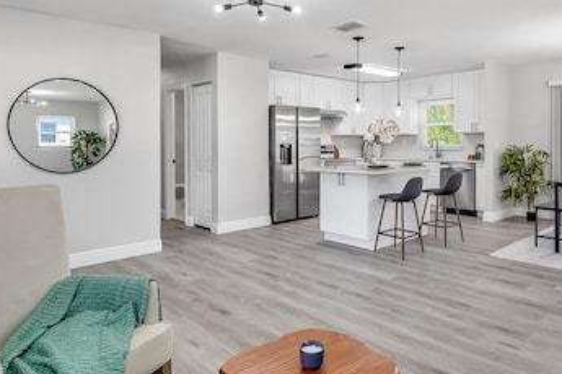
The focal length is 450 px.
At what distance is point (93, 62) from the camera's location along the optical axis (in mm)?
4777

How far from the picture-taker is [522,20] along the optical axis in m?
4.31

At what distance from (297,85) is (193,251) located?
3.52 metres

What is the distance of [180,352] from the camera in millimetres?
2941

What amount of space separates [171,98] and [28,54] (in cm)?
300

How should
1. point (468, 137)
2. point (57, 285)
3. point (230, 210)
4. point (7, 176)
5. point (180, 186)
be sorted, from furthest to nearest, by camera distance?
point (180, 186)
point (468, 137)
point (230, 210)
point (7, 176)
point (57, 285)

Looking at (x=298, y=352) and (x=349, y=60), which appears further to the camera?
(x=349, y=60)

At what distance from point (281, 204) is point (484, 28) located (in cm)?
372

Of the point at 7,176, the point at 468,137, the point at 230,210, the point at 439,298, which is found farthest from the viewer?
the point at 468,137

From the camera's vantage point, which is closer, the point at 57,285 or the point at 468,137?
the point at 57,285

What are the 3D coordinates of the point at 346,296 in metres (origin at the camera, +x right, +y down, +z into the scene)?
(0.55, 0.87, 3.76)

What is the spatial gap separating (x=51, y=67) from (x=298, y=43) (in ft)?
8.86

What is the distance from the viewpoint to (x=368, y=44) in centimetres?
551

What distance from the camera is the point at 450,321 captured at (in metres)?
3.20

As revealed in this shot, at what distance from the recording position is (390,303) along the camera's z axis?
11.8ft

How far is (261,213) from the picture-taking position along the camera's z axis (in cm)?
682

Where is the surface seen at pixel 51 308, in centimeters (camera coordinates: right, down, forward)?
(-100, 52, 218)

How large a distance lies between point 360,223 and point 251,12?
8.64ft

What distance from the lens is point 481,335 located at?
2.95 metres

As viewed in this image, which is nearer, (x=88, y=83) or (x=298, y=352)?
(x=298, y=352)

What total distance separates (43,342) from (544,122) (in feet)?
23.7

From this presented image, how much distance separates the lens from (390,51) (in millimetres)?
5871

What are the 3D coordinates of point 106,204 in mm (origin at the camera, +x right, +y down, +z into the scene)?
(-1803, 149, 5008)
